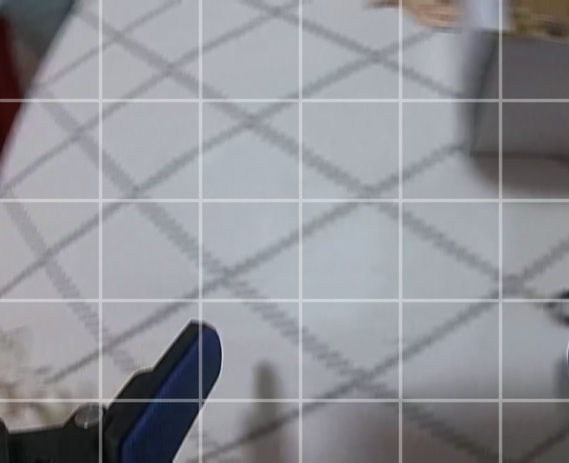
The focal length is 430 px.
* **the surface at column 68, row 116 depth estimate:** 0.220 meters.
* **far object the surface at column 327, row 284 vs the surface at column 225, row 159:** The surface at column 225, row 159.
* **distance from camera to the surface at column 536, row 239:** 0.137 meters.
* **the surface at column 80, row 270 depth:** 0.186 meters.
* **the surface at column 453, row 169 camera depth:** 0.154 meters.
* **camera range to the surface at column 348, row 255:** 0.155 meters.
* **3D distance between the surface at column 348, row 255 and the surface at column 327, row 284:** 0.013 meters.
